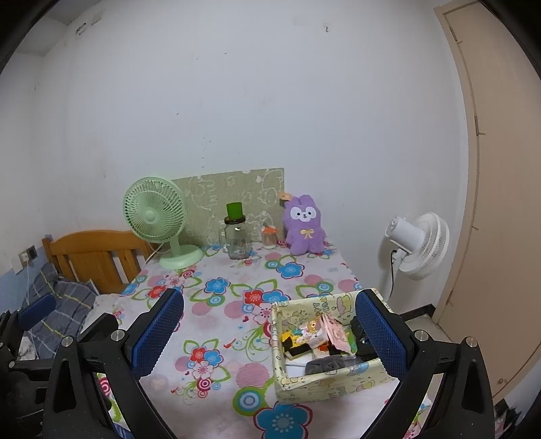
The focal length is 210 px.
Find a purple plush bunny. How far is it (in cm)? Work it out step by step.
Location: (301, 218)
Endpoints: (286, 228), (320, 222)
Span in pixels = sqrt((320 - 286)^2 + (228 - 222)^2) = 35 px
True span: about 12.3 cm
Distance = focal length * true span / span in pixels = 210 * 12.3 / 35 = 73.8 cm
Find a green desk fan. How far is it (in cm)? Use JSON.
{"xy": [155, 203], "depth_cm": 54.1}
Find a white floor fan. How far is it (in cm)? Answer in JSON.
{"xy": [423, 241], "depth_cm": 65.2}
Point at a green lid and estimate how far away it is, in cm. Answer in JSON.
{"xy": [233, 208], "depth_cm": 66.2}
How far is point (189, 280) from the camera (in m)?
0.596
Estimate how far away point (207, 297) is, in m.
0.517
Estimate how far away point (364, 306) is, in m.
0.096
